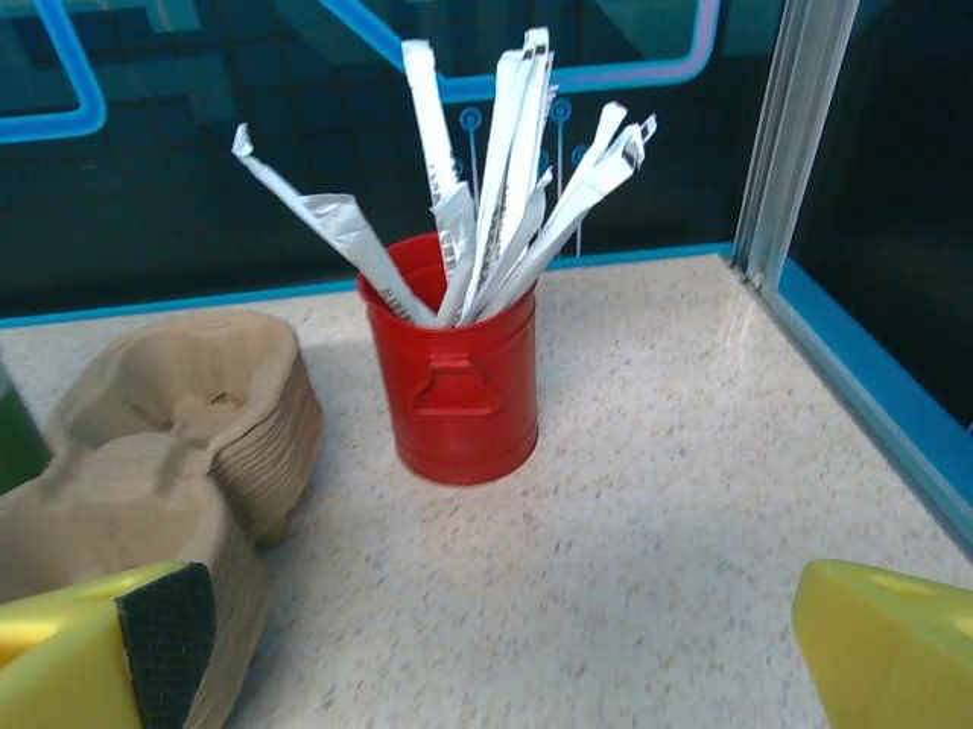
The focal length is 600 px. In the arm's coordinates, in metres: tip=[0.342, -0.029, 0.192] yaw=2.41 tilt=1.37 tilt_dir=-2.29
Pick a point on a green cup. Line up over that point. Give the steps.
Green cup: pixel (25, 456)
Going straight down, the gripper lands: below the picture
Error right in the picture ≈ -0.246 m
Error up in the picture ≈ 0.158 m
Picture right, in the arm's axes = (cos(yaw), sin(yaw)) = (cos(2.41), sin(2.41)) = (-0.744, 0.668)
Picture up, in the arm's axes = (-sin(yaw), cos(yaw)) = (-0.668, -0.744)
Move = error right × picture right + error up × picture up = -0.246 × (-0.744, 0.668) + 0.158 × (-0.668, -0.744) = (0.077, -0.282) m
Target = tip + move = (0.342, -0.029) + (0.077, -0.282) = (0.419, -0.311) m
Distance to move = √(0.077² + (-0.282)²) = 0.292 m
Already lined up (within 0.02 m)? 0.292 ≥ 0.02, so no
